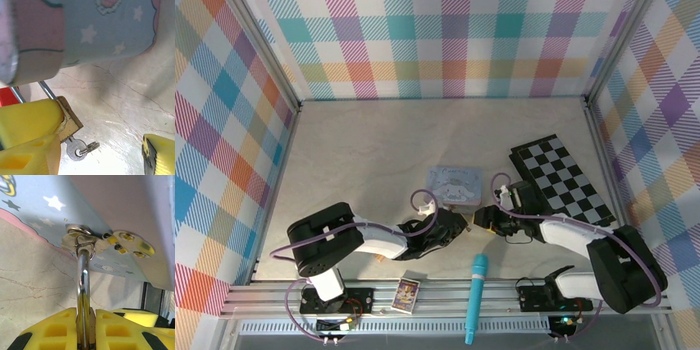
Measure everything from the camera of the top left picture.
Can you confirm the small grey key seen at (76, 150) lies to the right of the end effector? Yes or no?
no
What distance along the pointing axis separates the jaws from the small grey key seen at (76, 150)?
That'd be 1.6 cm.
